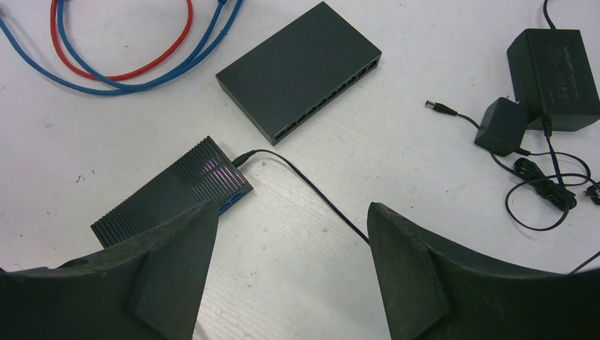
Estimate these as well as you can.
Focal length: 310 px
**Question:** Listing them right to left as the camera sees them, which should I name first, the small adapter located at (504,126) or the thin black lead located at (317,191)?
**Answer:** the small adapter

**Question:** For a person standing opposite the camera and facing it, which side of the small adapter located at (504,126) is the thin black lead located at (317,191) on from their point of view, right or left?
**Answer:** right

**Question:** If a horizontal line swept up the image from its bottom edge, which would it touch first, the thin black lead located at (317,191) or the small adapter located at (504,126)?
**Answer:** the thin black lead

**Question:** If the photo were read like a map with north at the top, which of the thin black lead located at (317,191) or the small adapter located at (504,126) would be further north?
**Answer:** the small adapter

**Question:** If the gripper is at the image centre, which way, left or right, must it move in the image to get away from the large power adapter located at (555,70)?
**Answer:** left

